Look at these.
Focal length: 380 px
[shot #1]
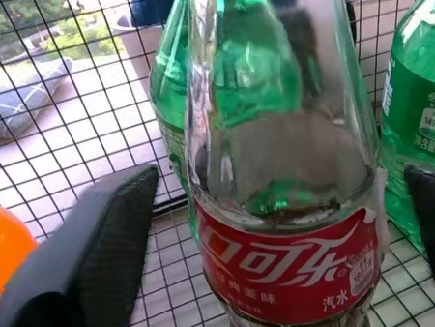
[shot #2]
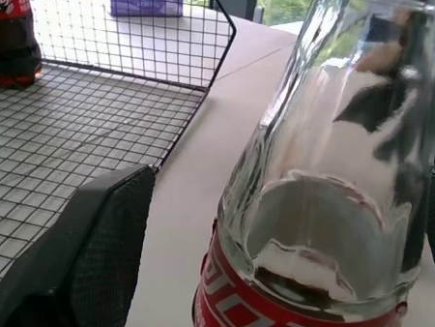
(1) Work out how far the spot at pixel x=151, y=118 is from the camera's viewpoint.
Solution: About 343 mm.
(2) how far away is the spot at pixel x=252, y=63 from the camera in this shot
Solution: About 468 mm.
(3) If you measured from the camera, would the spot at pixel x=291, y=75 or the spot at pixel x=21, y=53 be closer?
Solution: The spot at pixel x=291, y=75.
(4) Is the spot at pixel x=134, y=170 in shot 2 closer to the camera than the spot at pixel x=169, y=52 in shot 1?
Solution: Yep.
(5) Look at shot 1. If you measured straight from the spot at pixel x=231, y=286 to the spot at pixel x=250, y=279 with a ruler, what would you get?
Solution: About 8 mm.
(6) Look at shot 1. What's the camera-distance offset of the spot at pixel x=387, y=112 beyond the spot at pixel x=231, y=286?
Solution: About 77 mm.
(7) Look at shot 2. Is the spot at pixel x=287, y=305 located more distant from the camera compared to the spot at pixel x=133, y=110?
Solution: Nope.
